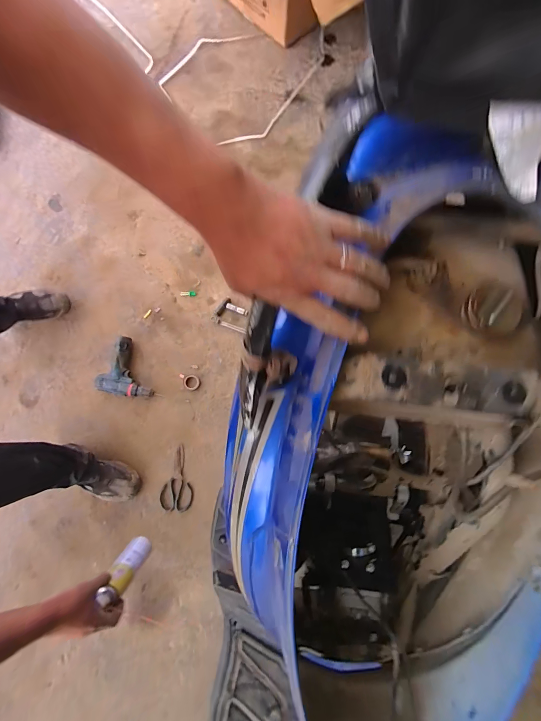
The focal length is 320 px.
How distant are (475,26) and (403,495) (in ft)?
2.211

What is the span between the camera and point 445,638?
1.788ft

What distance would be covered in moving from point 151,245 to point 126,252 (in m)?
0.092

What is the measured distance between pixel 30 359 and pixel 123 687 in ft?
3.446

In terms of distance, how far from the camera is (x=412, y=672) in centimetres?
52.6

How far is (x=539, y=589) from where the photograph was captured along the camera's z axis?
1.239 feet

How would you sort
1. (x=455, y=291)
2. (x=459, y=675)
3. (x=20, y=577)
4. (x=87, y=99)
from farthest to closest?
(x=20, y=577) → (x=459, y=675) → (x=455, y=291) → (x=87, y=99)

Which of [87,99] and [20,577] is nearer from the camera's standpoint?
[87,99]

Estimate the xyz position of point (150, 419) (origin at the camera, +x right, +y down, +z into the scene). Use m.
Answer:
(-0.400, 0.196, 1.077)

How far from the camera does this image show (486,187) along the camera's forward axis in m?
0.317

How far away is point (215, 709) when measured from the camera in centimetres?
67.6

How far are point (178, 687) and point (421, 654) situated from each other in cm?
79.5

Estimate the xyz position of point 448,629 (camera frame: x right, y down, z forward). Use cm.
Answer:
(30.4, 46.0, 55.3)

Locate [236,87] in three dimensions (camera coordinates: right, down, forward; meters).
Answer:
(-0.135, -1.098, 1.302)

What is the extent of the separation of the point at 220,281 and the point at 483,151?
3.024ft

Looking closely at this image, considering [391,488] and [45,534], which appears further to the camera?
[45,534]

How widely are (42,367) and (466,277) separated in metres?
1.241

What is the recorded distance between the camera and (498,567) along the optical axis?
0.511 m

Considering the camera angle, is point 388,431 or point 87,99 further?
point 388,431

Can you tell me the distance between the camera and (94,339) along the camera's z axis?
1.109 meters

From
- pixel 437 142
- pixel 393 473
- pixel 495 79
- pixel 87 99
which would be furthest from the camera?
pixel 393 473

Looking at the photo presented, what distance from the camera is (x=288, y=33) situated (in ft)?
4.383

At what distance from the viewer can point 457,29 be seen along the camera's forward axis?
23.0 cm
